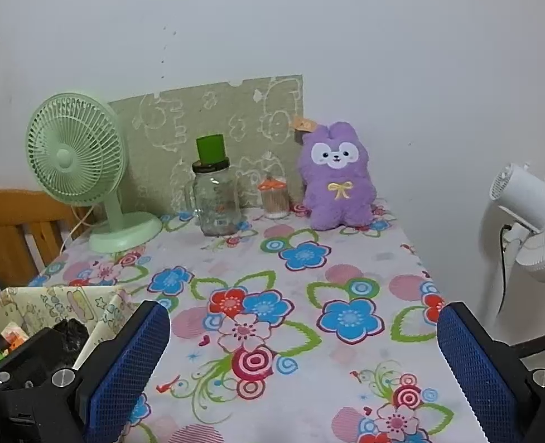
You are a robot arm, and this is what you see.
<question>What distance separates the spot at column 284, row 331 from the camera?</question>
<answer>The distance from the camera to the spot at column 284, row 331 comes out to 388 mm.</answer>
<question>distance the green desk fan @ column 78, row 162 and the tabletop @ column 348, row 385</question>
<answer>The distance from the green desk fan @ column 78, row 162 to the tabletop @ column 348, row 385 is 524 mm.</answer>
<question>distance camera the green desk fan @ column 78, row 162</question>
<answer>The photo places the green desk fan @ column 78, row 162 at a depth of 516 mm.</answer>
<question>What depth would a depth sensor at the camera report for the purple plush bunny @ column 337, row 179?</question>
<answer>Looking through the camera, the purple plush bunny @ column 337, row 179 is about 606 mm away.</answer>
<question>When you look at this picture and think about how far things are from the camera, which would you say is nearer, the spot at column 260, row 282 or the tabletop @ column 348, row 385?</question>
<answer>Between the spot at column 260, row 282 and the tabletop @ column 348, row 385, the lens is nearest to the tabletop @ column 348, row 385.</answer>
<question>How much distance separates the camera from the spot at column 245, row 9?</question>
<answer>The spot at column 245, row 9 appears at a camera distance of 601 mm.</answer>
